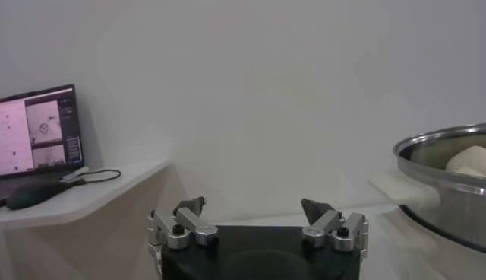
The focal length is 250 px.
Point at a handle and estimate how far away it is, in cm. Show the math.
Position in the image: (404, 191)
Edge pixels: (374, 177), (437, 206)
Size in the image = sqrt((437 - 374)^2 + (206 - 177)^2) = 69 px
Actual size ≈ 8.3 cm
Depth = focal length * actual size / size in the image = 250 * 8.3 / 69 = 30.1 cm
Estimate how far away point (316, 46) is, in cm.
62.1
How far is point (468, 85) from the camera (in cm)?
57.4
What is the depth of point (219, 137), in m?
0.700
